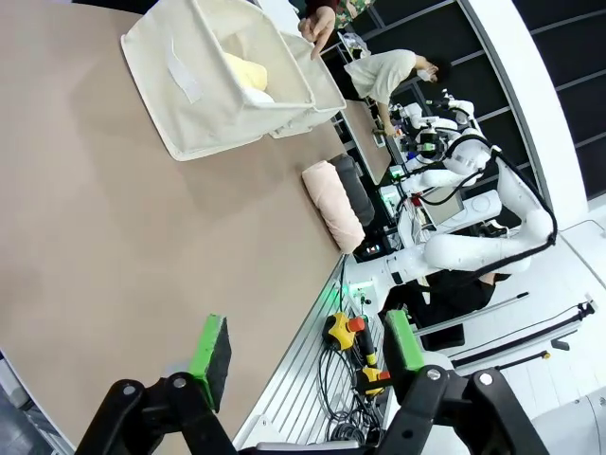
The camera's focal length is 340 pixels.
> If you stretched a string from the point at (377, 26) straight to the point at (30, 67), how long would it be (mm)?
4919
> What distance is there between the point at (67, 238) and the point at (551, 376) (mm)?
3280
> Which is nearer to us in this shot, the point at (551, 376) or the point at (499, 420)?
point at (499, 420)
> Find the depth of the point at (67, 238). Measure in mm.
260
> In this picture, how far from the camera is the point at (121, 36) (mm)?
387
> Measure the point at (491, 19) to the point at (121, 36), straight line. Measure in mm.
4693
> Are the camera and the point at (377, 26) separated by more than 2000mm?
Yes.
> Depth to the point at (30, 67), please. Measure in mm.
253
